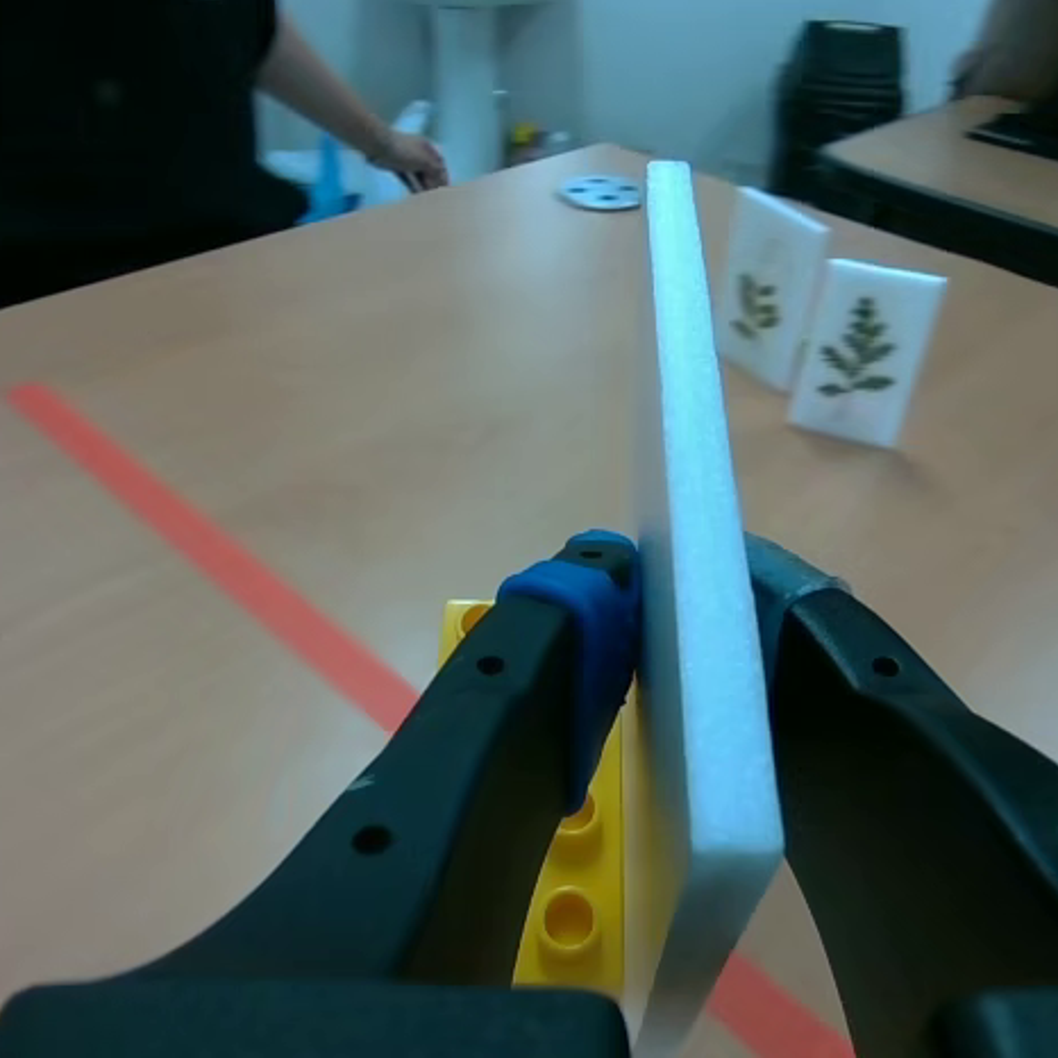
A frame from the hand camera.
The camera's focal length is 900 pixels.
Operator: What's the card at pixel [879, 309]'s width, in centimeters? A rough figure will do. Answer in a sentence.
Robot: The physical width of the card at pixel [879, 309] comes out to 6cm.
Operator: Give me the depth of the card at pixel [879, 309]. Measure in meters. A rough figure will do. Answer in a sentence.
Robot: From the lens, the card at pixel [879, 309] is about 0.43m away.
